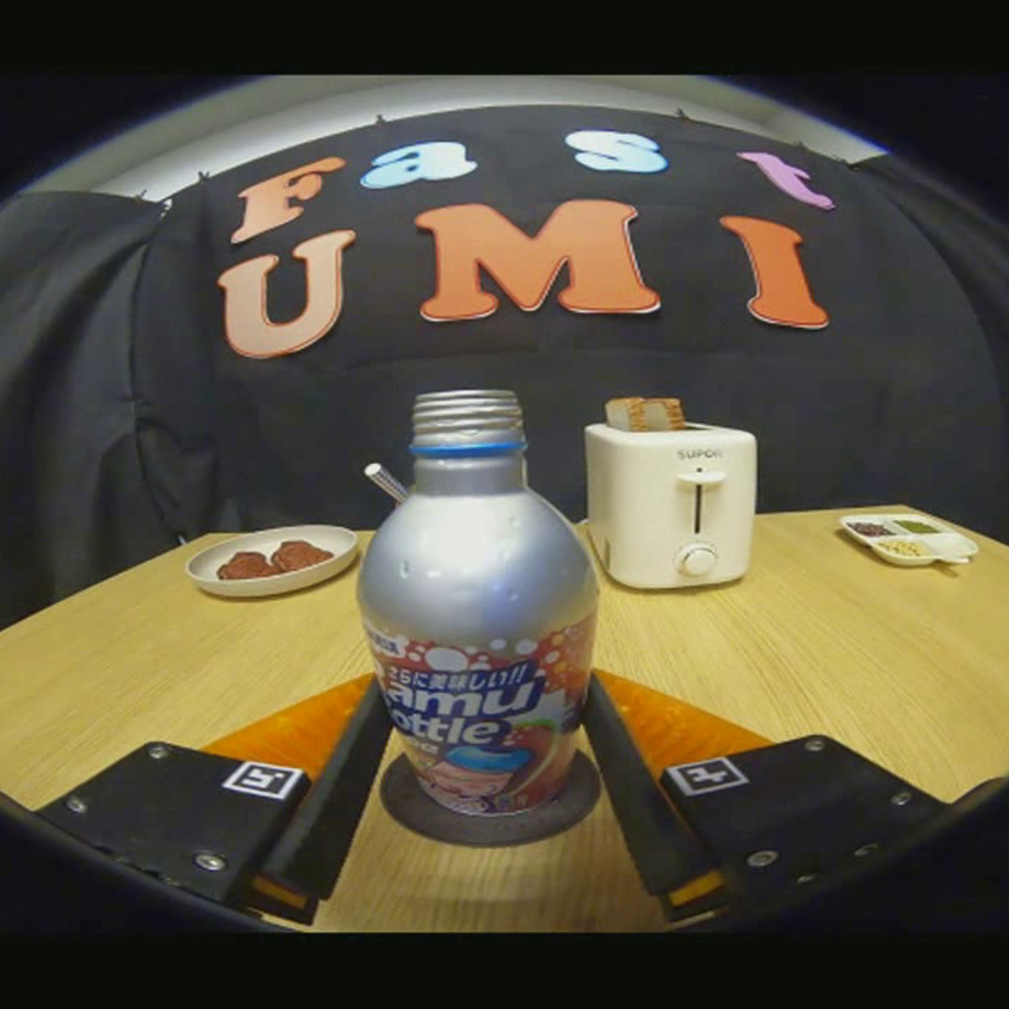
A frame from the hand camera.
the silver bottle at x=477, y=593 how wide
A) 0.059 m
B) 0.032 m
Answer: A
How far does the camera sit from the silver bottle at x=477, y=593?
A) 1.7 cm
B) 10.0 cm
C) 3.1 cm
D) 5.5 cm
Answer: B
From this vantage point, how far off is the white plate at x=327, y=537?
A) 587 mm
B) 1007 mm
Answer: A
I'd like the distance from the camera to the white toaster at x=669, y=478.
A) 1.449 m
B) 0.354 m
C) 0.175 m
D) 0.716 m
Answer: B
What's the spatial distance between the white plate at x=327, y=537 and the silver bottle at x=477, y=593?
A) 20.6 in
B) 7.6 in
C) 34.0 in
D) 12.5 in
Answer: A
